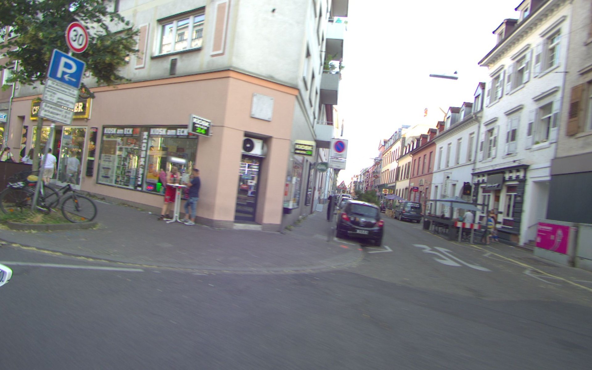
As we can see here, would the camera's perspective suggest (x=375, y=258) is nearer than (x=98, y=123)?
Yes

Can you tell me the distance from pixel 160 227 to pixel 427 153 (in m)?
34.3

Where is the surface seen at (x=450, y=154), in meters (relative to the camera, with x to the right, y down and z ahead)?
(14.59, -3.61, 29.09)

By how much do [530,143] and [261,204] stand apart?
50.3 feet

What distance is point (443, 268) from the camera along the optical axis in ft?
27.5

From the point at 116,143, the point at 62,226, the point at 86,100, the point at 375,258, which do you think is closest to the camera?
the point at 62,226

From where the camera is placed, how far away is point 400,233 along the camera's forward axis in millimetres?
16352

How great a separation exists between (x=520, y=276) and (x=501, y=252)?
19.1 feet

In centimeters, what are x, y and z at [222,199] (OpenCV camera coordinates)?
(-222, 17, 903)

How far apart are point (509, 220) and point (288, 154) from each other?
15140mm

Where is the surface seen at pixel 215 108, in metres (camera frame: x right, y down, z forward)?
(-2.46, -2.46, 9.16)

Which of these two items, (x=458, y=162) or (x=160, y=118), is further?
(x=458, y=162)

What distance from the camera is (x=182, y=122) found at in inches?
389

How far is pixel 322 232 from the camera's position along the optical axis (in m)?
11.9

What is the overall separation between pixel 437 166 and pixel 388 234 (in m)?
20.0

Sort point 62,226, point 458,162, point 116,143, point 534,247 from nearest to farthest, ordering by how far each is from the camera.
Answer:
point 62,226, point 116,143, point 534,247, point 458,162

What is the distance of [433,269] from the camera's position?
8123mm

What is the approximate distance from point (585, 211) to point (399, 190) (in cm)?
3920

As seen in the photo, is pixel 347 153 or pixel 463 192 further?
pixel 463 192

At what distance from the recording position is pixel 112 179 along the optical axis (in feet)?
39.1

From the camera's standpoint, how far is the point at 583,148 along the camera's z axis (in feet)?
40.7

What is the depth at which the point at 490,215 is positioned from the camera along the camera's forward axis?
16931 millimetres

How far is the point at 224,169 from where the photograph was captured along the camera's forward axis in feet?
29.5
